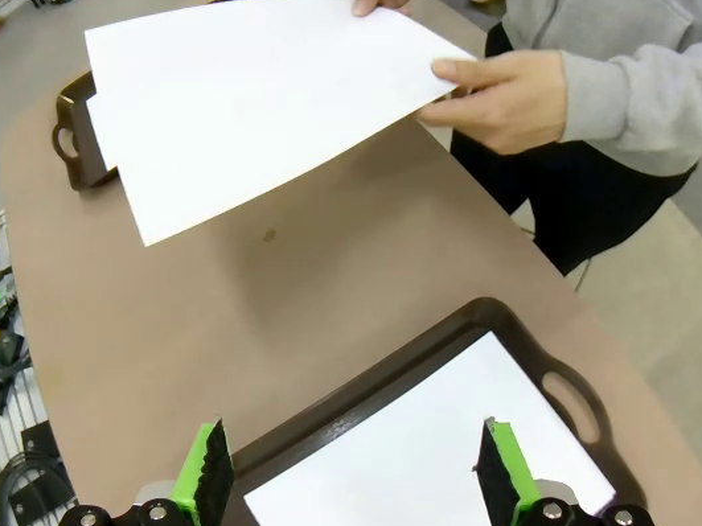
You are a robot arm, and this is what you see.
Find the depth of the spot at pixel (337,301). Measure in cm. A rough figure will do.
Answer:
51 cm.
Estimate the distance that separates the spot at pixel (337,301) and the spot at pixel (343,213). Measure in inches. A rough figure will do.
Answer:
Somewhere around 4 in.
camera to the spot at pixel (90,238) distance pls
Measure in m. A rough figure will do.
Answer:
Roughly 0.59 m.
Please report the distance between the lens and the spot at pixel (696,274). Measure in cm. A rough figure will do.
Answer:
Looks like 137 cm.
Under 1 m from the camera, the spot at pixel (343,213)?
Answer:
Yes
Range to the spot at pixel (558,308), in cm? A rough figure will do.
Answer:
47 cm or so.
